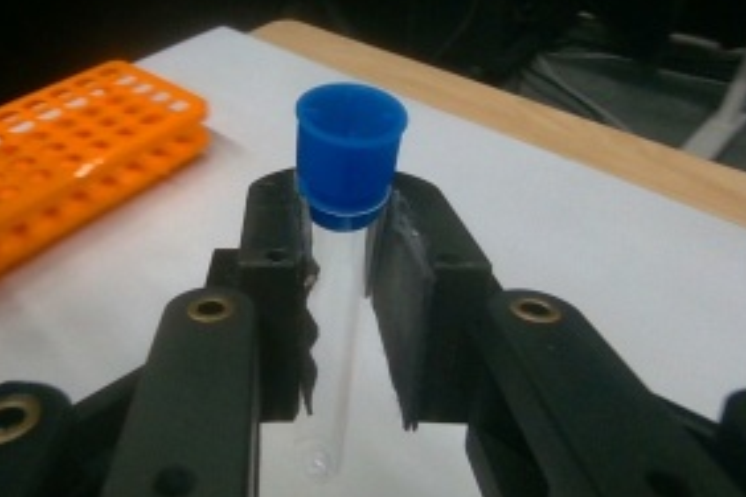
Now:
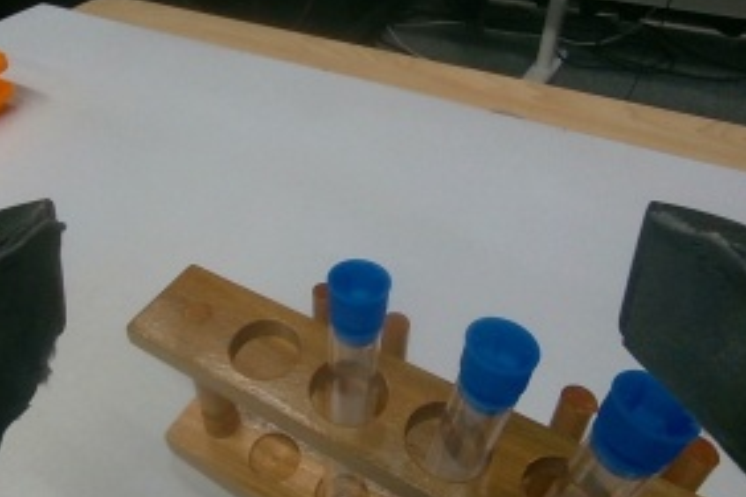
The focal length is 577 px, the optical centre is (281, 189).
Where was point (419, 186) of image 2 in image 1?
[731, 356]
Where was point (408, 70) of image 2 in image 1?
[661, 162]
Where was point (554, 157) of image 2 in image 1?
out of view
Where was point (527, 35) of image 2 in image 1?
[709, 81]
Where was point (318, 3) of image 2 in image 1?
[473, 27]
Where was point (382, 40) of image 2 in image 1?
[533, 71]
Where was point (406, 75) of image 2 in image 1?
[660, 170]
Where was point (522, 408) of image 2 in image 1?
out of view
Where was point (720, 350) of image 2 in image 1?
on the gripper
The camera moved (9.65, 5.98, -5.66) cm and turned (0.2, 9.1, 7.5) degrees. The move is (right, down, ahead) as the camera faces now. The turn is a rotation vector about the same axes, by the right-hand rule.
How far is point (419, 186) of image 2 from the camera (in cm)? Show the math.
In image 1: (731, 356)
Lens distortion: small
Without the rotation = (731, 356) rotated by (-0.2, -9.1, -7.5) degrees = (615, 293)
Shift in x = 615 - 419 = 196 px
Pixels from centre = 615 - 281 = 334 px
Depth = (focal length · move right - pixels from centre · move ahead) / shift = (577 · 9.65 - 334 · (-5.66)) / 196 = (5568.05 - (-1890.44)) / 196 = 7458.49 / 196 = 38.1 cm
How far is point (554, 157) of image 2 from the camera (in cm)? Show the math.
In image 1: out of view, so can't triangulate
Depth ≈ 38.7 cm
